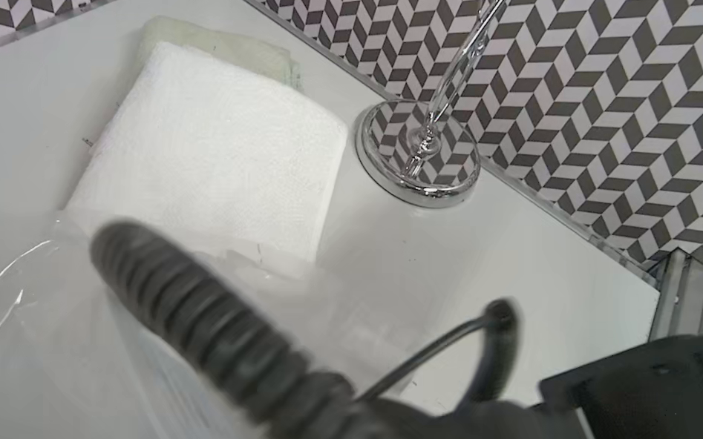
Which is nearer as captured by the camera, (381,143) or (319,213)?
(319,213)

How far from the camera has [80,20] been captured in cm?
53.0

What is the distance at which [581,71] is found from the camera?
562 millimetres

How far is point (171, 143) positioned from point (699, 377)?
0.38 metres

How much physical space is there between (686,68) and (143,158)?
0.51 m

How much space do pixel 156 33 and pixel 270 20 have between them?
185 mm

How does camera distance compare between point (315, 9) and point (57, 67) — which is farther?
point (315, 9)

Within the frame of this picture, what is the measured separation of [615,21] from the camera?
525mm

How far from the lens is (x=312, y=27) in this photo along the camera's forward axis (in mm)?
683

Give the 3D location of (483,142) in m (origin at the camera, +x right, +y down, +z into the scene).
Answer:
(0.163, -0.092, 0.665)

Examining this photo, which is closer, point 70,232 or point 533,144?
point 70,232

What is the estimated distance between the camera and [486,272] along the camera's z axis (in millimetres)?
524

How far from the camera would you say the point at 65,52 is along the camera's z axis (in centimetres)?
49.7

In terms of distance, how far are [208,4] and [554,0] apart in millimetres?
409

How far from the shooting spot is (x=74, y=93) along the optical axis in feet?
1.54

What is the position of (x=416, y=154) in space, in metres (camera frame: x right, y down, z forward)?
(0.067, -0.067, 0.564)

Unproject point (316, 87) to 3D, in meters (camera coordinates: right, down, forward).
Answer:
(-0.046, -0.154, 0.621)

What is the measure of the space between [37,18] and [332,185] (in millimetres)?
390

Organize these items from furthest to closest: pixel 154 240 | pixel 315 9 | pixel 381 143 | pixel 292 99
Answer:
pixel 315 9
pixel 381 143
pixel 292 99
pixel 154 240

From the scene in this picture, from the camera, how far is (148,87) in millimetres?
417

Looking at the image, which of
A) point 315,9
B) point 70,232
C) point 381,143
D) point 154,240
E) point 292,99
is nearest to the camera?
point 154,240

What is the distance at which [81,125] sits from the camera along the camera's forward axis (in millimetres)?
448

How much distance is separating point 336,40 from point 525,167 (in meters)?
0.29
